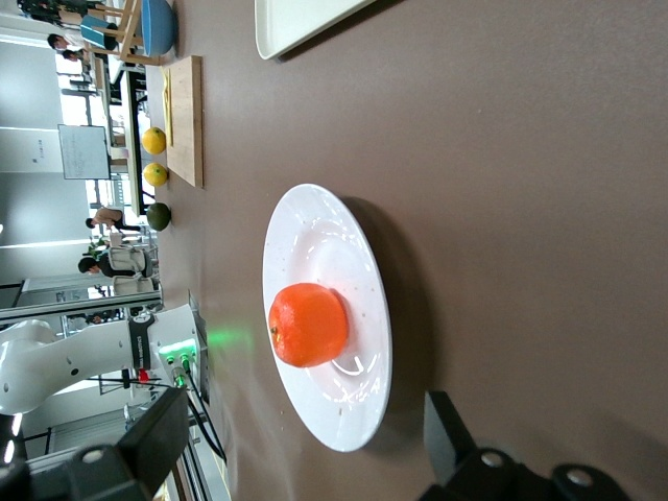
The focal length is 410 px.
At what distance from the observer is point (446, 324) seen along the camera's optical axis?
0.847ft

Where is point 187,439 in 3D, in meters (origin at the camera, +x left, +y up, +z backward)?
(0.055, -0.069, -0.146)

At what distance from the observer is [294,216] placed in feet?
1.243

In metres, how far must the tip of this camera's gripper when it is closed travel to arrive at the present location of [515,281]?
0.124

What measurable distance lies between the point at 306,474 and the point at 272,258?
266 millimetres

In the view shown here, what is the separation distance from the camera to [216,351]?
0.840 meters

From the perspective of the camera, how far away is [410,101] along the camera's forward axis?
0.268 meters

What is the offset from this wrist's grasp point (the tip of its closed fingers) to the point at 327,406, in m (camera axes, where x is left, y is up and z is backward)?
(-0.002, -0.080, -0.202)

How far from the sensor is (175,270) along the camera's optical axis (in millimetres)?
1209

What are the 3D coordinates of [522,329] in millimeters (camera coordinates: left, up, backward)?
(-98, -41, -211)

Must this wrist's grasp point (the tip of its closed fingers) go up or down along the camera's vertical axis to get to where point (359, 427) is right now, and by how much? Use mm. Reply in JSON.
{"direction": "down", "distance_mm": 74}

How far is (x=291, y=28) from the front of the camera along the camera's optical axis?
0.402 metres

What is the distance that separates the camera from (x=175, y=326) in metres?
0.940

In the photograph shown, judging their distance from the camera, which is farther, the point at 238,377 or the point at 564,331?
the point at 238,377

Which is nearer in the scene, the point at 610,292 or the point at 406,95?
the point at 610,292

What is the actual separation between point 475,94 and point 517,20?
3.9cm

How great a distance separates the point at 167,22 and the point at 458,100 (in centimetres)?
87.0

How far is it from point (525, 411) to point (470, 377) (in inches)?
1.49

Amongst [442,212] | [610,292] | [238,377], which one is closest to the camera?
[610,292]

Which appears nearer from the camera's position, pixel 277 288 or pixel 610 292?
pixel 610 292

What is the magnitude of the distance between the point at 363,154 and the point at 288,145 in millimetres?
146

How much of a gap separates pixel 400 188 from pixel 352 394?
0.176 m

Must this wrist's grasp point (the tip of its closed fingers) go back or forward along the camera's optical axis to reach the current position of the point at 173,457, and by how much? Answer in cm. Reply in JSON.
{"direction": "back", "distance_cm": 2.7}

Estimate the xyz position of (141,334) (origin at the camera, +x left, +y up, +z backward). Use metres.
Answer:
(0.437, -0.184, -0.899)

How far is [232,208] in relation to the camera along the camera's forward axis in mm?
646

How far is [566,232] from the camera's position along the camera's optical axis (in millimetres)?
187

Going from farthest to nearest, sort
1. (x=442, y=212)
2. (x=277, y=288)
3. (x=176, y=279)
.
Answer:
(x=176, y=279), (x=277, y=288), (x=442, y=212)
